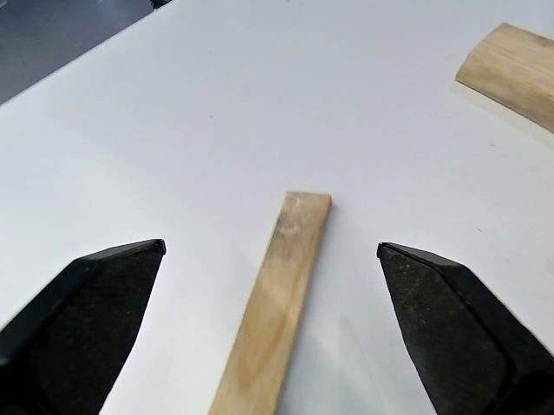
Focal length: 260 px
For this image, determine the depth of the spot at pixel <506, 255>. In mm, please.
115 mm or so.
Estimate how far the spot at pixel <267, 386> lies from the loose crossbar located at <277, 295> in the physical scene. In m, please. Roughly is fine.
Around 0.04 m.
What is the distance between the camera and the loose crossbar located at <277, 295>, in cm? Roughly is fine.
Close to 12 cm.
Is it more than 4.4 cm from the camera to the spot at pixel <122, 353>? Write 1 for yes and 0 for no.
1
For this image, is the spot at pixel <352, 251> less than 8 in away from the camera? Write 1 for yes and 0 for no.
1
